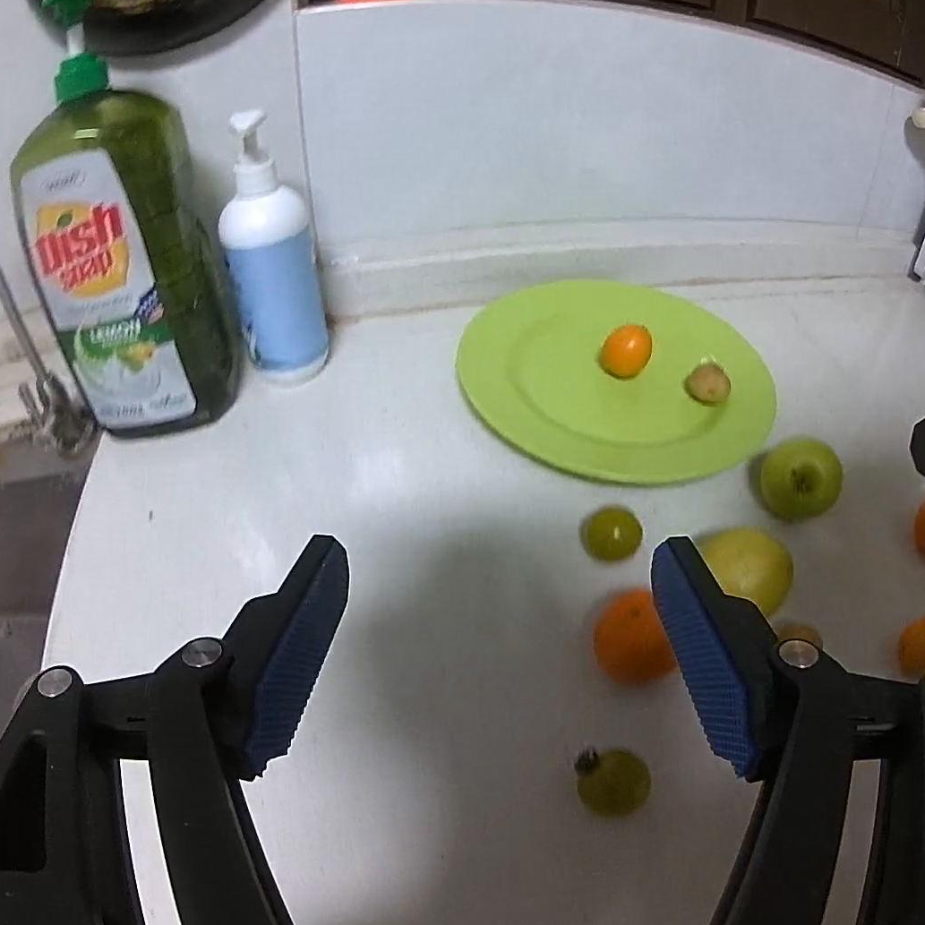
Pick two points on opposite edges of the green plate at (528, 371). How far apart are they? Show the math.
Real size ~ 21.6 cm
Edge pixels: (456, 357), (776, 408)
Apparent size = sqrt((776 - 456)**2 + (408 - 357)**2) = 324 px
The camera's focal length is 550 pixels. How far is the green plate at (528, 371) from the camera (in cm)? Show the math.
Depth = focal length * real size / apparent size = 550 * 21.6 / 324 = 36.7 cm
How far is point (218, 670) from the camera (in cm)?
6.8
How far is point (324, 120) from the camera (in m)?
0.337
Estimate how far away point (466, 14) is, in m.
0.311
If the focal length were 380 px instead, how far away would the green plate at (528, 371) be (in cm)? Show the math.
Depth = focal length * real size / apparent size = 380 * 21.6 / 324 = 25.3 cm
